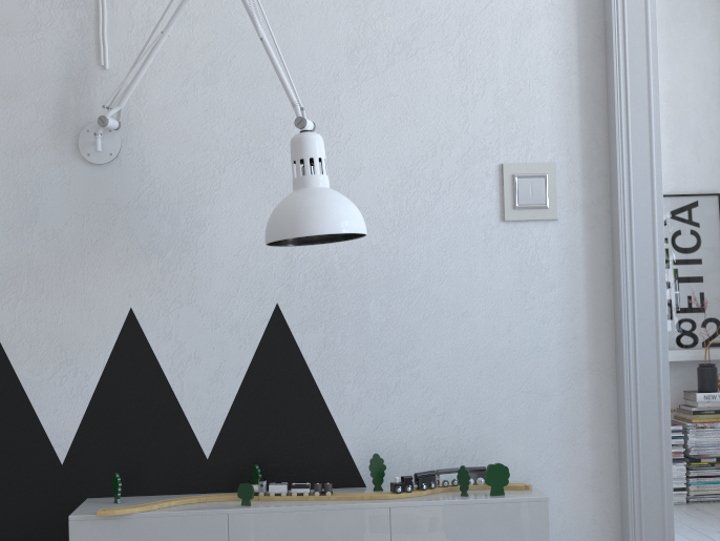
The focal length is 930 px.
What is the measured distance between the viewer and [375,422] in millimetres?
2054

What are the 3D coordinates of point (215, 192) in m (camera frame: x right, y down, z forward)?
(-0.32, -0.17, 2.05)

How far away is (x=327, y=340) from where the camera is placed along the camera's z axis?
2.05 meters

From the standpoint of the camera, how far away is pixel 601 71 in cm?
213

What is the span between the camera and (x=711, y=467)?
4.73 meters

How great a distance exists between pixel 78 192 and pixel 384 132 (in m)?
0.69

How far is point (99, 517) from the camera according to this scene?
5.99 feet

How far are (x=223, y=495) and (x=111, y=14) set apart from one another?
1073mm

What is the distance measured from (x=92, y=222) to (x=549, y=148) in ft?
3.37

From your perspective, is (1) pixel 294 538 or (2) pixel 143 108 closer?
(1) pixel 294 538

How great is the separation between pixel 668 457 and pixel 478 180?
74 cm

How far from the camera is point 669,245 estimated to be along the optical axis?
16.5ft

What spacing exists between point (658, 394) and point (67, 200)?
136cm

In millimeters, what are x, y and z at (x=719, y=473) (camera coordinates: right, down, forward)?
(1809, 1021, 4715)

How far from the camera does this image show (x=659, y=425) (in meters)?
2.06

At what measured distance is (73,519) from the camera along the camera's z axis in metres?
1.82

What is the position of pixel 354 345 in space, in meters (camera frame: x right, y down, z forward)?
(-0.01, 0.17, 2.06)

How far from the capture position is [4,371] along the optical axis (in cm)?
199

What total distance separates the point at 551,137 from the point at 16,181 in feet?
3.90

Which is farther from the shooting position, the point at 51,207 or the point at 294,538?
the point at 51,207
